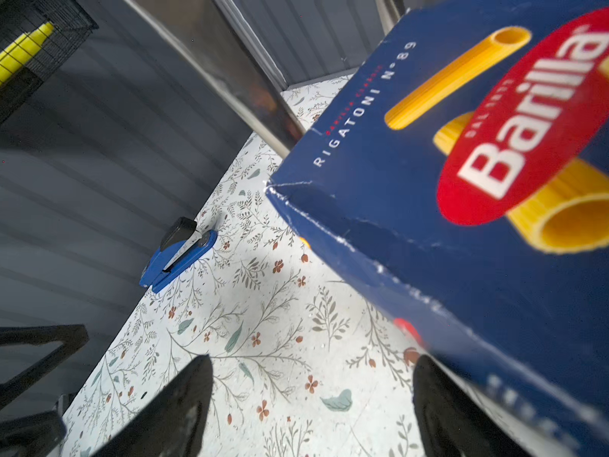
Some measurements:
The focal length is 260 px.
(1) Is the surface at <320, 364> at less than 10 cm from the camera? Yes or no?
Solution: No.
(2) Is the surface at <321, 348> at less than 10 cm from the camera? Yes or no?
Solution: No.
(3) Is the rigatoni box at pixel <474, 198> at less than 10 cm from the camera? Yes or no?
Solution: Yes.
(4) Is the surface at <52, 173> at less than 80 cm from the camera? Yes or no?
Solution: Yes.
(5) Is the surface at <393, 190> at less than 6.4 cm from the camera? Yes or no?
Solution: No.
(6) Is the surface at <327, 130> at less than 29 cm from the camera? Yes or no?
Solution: Yes.
